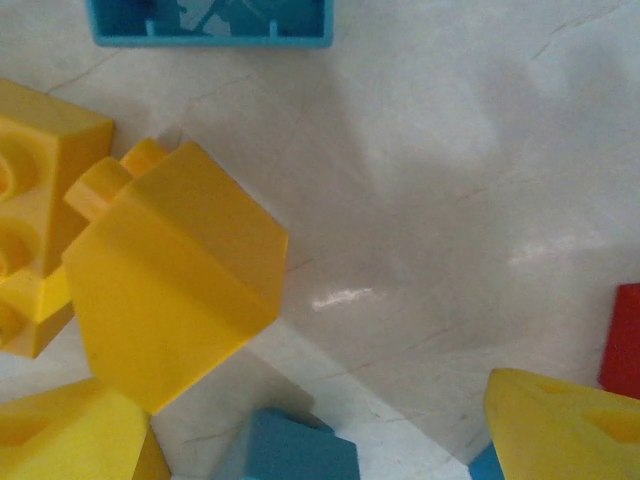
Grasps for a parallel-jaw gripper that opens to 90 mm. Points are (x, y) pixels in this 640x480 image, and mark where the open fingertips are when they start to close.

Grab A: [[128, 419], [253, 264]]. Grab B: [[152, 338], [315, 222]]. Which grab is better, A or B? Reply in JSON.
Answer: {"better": "B", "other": "finger_hits_object"}

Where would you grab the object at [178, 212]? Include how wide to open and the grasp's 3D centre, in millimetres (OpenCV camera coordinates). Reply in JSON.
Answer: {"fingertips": [[113, 372], [319, 88]], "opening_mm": 81, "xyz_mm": [-24, 3, 81]}

